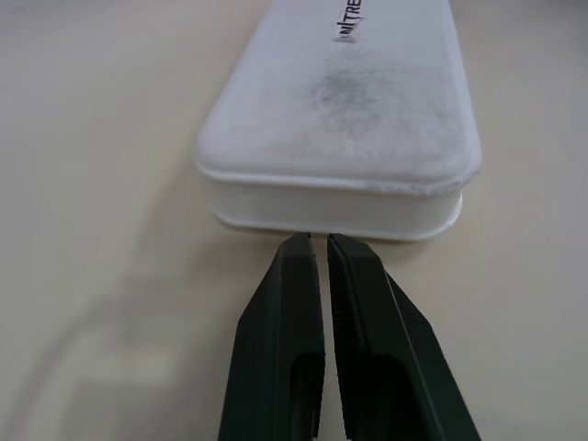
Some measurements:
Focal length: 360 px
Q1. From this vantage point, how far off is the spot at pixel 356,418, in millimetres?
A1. Around 66 millimetres.

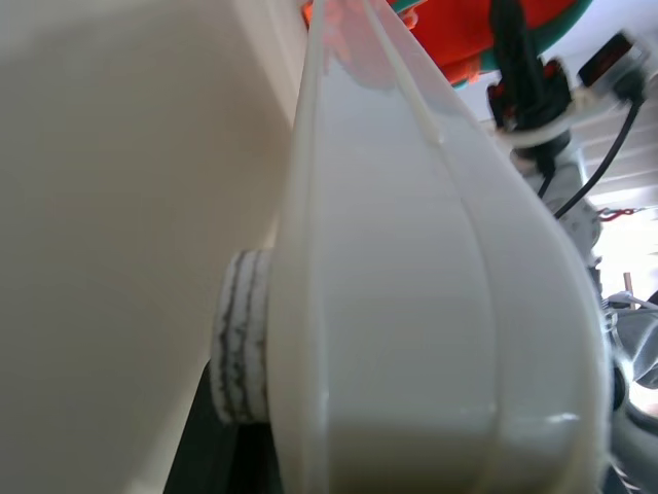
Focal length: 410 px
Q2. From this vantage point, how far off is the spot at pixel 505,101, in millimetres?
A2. Around 342 millimetres.

